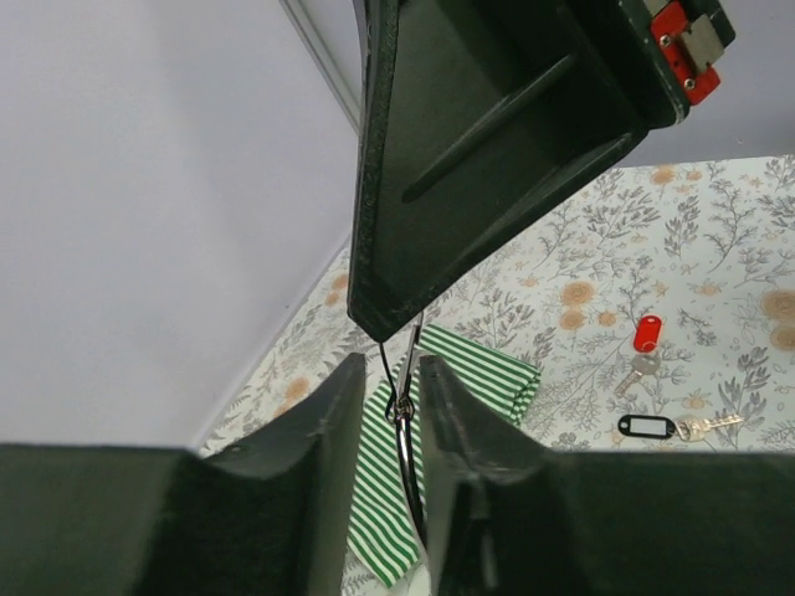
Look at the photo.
<question>Give the coordinates of the red-tagged key relative to where the fingertips meet when the gripper is closed, in mm, camera axes x forward, y right, z up.</question>
<answer>359, 263, -14</answer>
